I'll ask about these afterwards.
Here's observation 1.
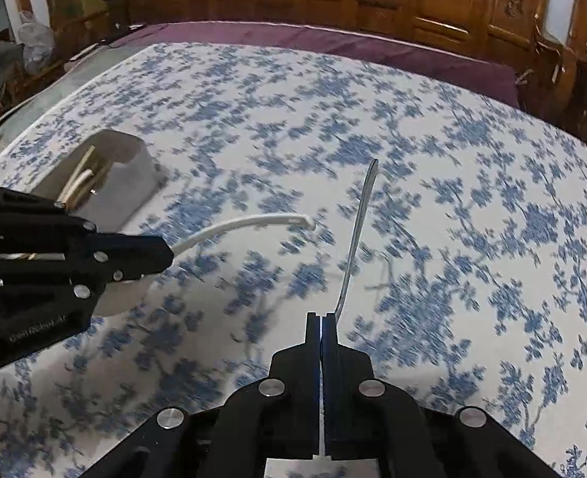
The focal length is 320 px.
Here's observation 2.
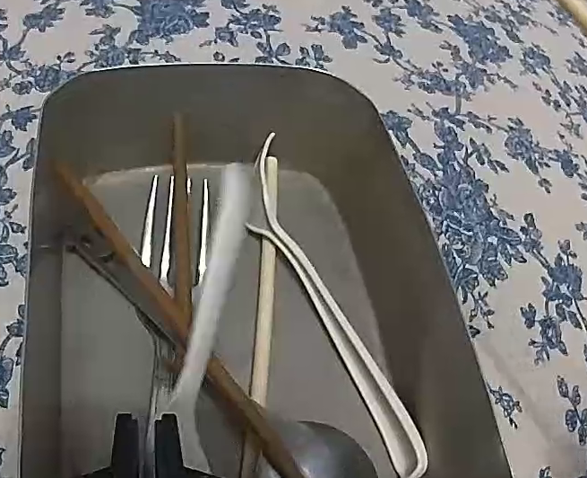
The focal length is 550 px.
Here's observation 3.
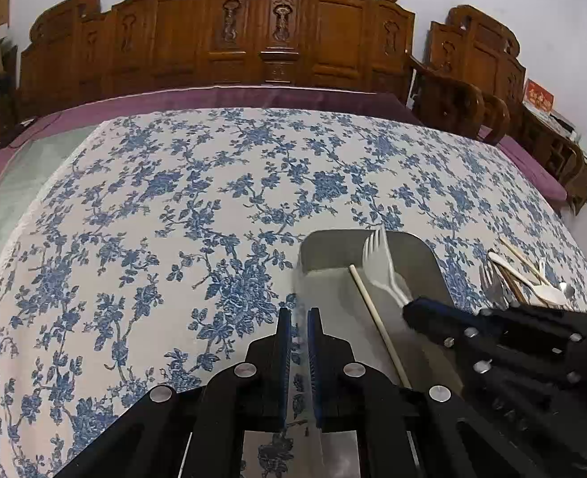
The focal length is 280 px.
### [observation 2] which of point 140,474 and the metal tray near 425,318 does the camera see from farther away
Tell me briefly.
I'd go with the metal tray near 425,318.

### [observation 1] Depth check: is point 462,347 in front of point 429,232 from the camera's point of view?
yes

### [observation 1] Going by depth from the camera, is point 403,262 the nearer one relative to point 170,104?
yes

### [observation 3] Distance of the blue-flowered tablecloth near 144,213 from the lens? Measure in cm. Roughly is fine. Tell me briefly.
Looks like 30 centimeters.

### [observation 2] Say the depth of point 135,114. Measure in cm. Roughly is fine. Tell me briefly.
The camera is 21 centimeters from point 135,114.

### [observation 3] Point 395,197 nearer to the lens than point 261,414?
no

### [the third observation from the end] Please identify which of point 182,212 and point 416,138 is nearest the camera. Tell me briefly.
The nearer one is point 182,212.

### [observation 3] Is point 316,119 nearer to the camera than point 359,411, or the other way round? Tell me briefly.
Point 359,411 is nearer the lens.

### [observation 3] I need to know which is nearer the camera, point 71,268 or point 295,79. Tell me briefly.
The closer one is point 71,268.

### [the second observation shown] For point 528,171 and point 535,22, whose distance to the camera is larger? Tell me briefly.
That would be point 535,22.

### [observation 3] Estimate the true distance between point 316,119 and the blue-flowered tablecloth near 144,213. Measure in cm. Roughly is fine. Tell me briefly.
The distance is about 38 centimeters.

